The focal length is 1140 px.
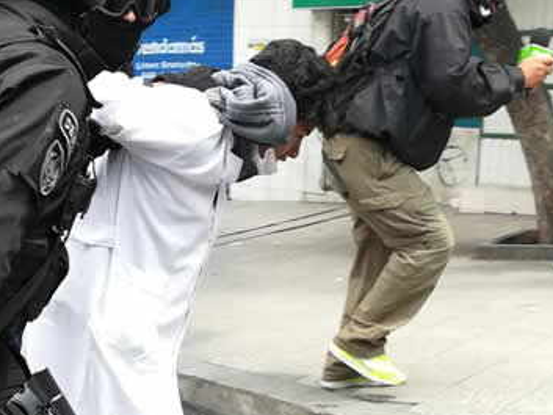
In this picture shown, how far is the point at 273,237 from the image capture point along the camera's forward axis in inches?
394

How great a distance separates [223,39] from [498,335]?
7.74 m

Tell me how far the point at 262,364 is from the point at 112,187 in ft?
8.57

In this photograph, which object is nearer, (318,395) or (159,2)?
(159,2)

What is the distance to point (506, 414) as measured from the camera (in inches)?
182

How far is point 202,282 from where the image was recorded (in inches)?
310

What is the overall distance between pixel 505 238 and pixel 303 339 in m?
3.25

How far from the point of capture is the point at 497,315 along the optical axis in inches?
255

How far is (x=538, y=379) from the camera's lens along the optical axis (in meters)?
5.09

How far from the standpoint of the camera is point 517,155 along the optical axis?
11.0 meters

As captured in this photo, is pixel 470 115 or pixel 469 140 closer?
pixel 470 115

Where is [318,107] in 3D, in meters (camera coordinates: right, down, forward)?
(0.13, -0.31, 3.55)

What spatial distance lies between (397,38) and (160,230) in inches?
73.0

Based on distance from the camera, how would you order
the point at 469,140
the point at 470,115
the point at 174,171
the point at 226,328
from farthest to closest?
the point at 469,140, the point at 226,328, the point at 470,115, the point at 174,171

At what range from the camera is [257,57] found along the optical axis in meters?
3.43

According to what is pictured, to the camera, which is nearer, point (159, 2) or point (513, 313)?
point (159, 2)

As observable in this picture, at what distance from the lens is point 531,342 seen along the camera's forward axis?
5807 mm

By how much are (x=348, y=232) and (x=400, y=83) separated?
5704 mm

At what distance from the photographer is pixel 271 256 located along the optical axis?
9.00m

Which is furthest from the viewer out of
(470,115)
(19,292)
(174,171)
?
(470,115)

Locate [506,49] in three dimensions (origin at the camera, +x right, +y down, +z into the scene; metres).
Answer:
(1.71, -1.18, 8.76)

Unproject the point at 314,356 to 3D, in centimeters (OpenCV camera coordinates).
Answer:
(18, 74, 567)

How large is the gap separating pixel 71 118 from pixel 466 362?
140 inches
